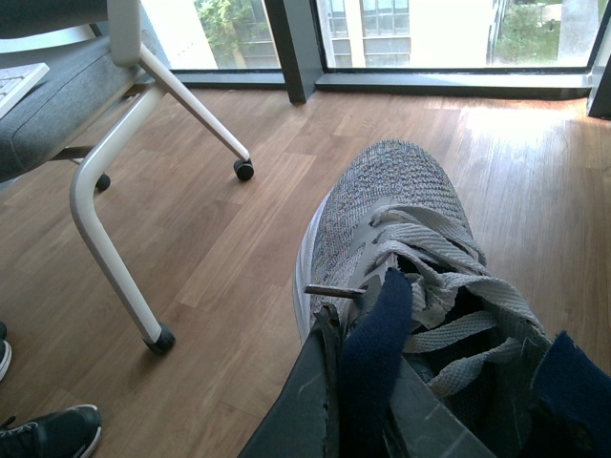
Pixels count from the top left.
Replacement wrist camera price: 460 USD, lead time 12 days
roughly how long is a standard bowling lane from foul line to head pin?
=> It's about 60 feet, or roughly 18.3 m.
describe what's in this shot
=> A grey knit sneaker with loose laces is close to the camera at the gripper's dark and blue parts, above a wood floor with a chair on casters at left and big windows behind.
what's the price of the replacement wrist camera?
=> 460 USD
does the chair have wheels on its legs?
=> Yes, small black casters.
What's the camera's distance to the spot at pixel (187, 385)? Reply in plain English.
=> Somewhere near 67.7 centimetres.
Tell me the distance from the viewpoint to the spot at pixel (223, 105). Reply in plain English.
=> 145.1 centimetres.
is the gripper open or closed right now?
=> It's hard to say for sure, since the shoe and the dark parts at the bottom edge overlap in this view.
